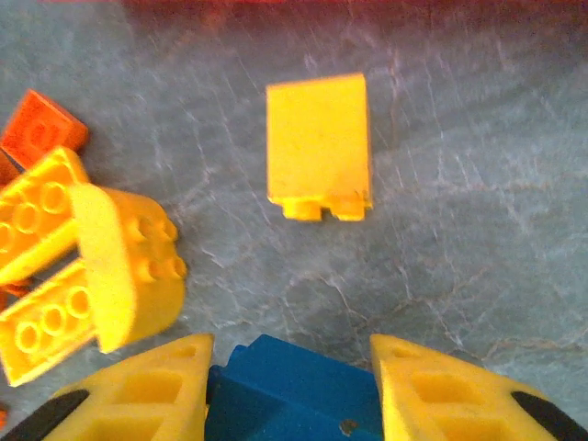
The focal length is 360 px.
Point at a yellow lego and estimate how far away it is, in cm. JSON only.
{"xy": [319, 169], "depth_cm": 11.2}
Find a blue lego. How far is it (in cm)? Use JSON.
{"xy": [278, 390], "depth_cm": 7.9}
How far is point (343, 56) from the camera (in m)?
0.145
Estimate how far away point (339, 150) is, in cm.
11.1
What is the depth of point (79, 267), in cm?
15.5
